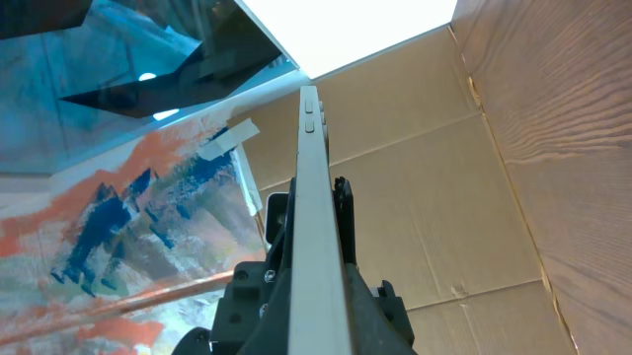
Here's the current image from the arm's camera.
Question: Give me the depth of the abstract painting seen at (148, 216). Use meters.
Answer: I'd say 0.978 meters.

